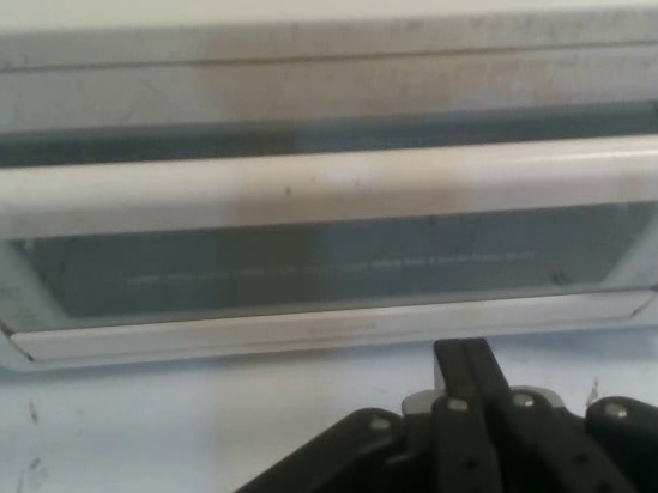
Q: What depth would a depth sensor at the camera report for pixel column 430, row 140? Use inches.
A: 11.3 inches
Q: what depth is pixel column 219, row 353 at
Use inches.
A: 18.3 inches
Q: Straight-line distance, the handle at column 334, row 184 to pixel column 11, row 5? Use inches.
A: 4.6 inches
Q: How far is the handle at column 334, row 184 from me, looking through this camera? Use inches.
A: 9.0 inches
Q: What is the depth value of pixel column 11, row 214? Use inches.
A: 8.7 inches
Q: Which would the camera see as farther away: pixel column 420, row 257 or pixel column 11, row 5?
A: pixel column 420, row 257
